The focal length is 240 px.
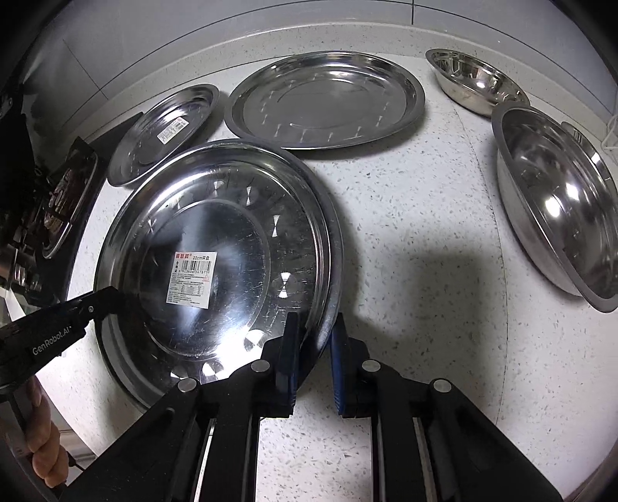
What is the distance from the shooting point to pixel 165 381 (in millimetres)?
121

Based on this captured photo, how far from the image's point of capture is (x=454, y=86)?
153 mm

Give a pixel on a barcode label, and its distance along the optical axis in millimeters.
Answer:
[192, 280], 147 millimeters

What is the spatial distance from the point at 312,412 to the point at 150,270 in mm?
155

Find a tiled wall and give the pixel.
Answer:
[192, 39]

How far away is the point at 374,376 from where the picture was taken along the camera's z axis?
71 millimetres

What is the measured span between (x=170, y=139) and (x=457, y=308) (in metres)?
0.319

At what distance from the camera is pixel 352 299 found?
0.130m

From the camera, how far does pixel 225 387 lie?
0.064 metres

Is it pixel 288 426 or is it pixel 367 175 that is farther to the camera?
pixel 367 175

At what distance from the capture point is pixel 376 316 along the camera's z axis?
125 millimetres

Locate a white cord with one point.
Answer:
(610, 131)

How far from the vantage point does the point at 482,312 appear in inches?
4.47

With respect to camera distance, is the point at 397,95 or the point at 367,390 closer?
the point at 367,390

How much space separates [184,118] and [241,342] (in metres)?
0.275

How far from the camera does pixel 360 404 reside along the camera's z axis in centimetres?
6.5

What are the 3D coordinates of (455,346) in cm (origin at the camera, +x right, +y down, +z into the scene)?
(8.3, 4.9, 11.1)

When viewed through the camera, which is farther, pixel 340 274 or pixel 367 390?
pixel 340 274

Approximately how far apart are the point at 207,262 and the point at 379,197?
4.84 inches

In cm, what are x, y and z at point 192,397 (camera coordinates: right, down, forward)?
(-3.7, 4.3, 5.8)
